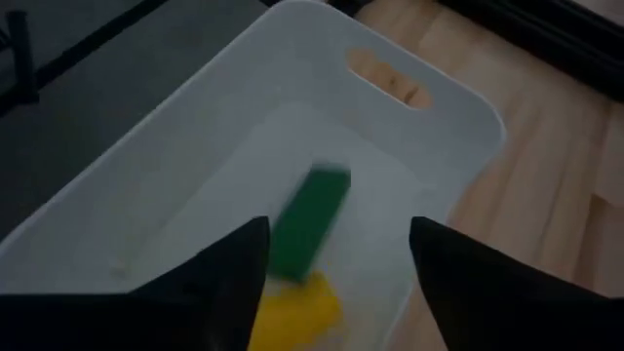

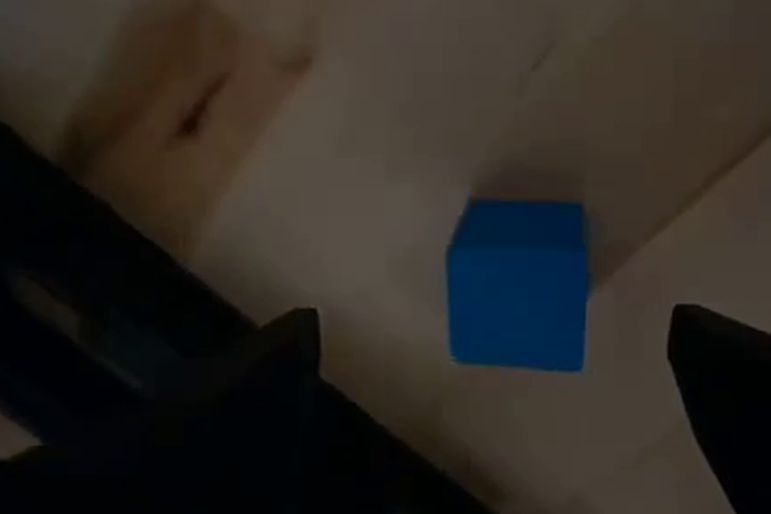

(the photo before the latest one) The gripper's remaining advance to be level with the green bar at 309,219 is 67 mm.
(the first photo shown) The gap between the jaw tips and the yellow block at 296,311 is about 72 mm.
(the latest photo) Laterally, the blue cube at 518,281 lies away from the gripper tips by 4 mm to the right.
